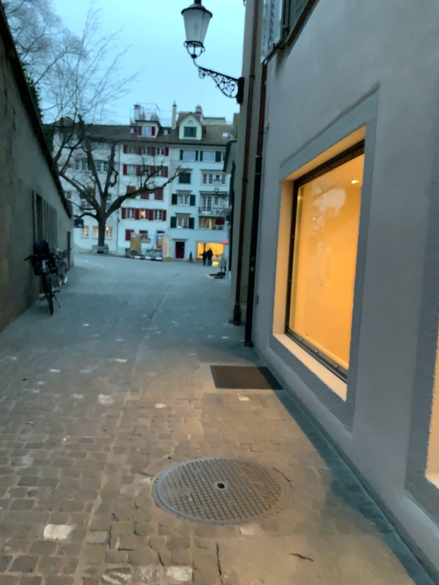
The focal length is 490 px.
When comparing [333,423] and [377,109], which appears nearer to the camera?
[377,109]

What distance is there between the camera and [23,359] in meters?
4.80

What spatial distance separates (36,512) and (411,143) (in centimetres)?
243

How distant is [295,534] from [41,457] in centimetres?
152

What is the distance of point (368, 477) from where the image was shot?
2.59 meters

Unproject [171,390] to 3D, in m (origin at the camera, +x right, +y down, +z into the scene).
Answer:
(-0.41, 0.92, 4.32)

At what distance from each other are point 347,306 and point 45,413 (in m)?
2.38

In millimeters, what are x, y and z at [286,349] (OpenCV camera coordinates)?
(628, 594, 4590)

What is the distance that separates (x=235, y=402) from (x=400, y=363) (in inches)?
80.2

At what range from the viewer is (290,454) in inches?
121

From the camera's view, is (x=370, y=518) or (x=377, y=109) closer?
(x=370, y=518)

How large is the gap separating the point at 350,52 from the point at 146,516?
2955mm

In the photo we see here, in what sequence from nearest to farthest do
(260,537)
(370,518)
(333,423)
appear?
(260,537), (370,518), (333,423)

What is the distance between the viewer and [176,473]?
2762mm

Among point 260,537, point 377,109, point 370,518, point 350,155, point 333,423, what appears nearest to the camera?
point 260,537

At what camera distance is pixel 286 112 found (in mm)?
4980

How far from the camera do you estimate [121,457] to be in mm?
2938

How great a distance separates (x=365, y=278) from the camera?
2725mm

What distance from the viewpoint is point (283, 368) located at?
457 centimetres

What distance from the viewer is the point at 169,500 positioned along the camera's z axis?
247cm

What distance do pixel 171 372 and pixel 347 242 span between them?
2.21 m

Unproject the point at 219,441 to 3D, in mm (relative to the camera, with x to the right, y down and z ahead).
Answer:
(6, 1022, 3238)
